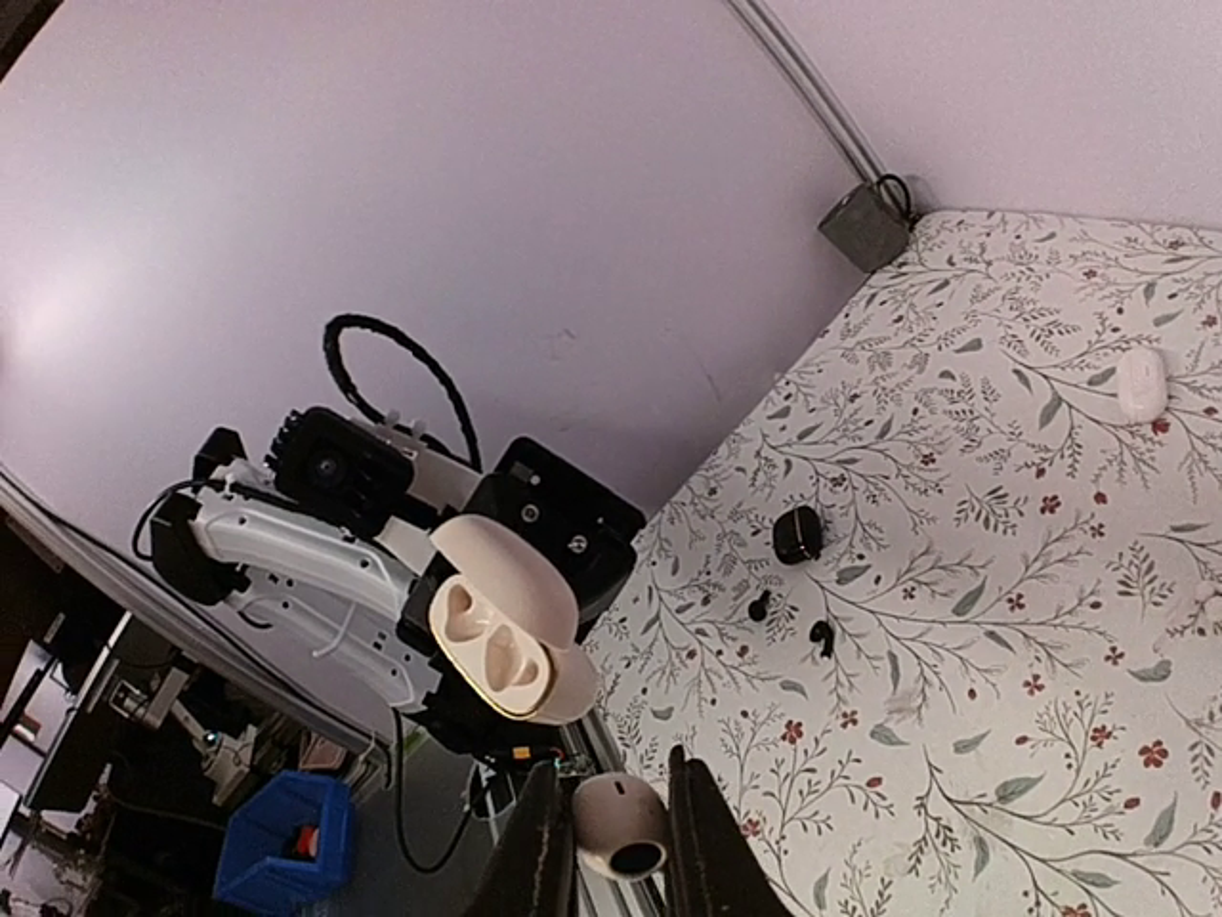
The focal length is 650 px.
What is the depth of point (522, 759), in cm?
55.8
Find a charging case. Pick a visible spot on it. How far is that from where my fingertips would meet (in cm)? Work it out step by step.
Where the fingertips would meet: pixel (622, 788), depth ~ 9.3 cm
Charging case: pixel (503, 616), depth ~ 14.9 cm
Ahead = object depth - fingertip depth = 14.9 - 9.3 = 5.6 cm
Right of the fingertips ~ -2.7 cm
Down from the fingertips ~ -1.4 cm
Straight-line distance = sqrt(ahead**2 + right**2 + down**2) = sqrt(5.6**2 + (-2.7)**2 + (-1.4)**2) = 6.4 cm
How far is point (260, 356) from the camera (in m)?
0.630
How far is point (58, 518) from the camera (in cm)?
59.0
